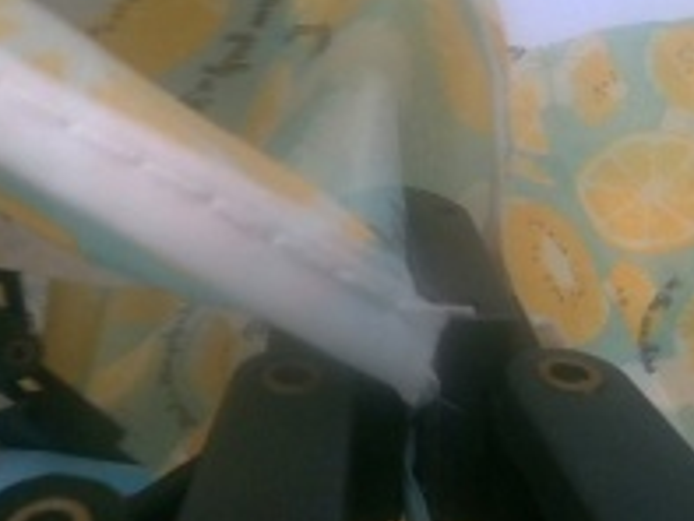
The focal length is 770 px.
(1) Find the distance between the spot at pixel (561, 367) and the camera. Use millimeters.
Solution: 81
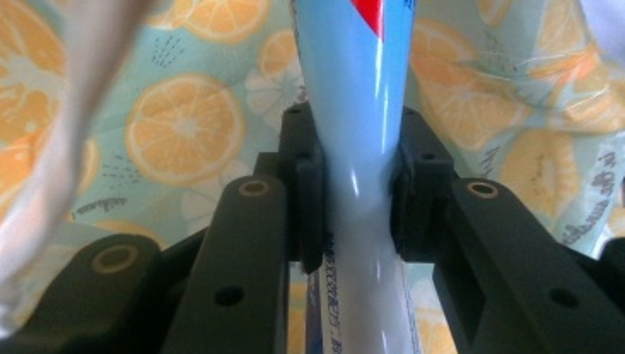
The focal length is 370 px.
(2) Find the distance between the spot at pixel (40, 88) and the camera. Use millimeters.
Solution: 163
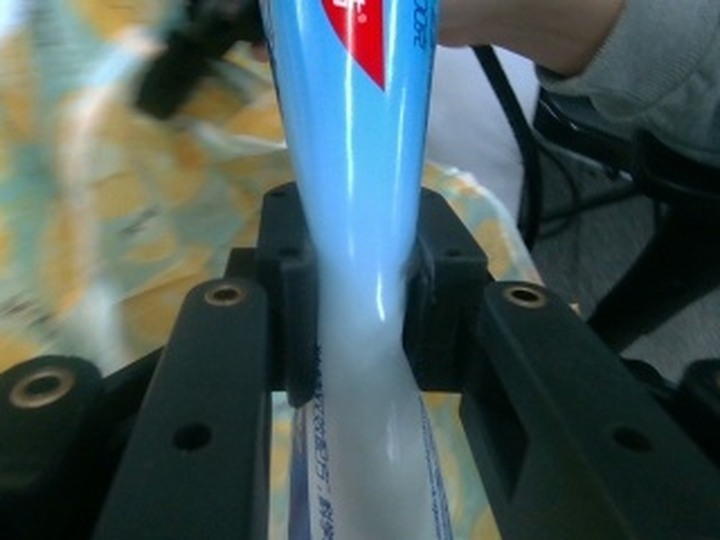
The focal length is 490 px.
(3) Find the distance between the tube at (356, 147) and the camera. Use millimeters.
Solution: 88
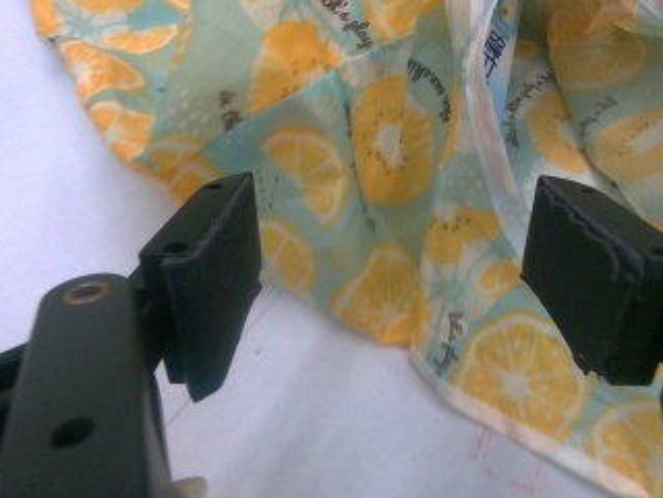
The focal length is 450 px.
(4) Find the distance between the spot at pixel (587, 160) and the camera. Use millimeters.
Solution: 199
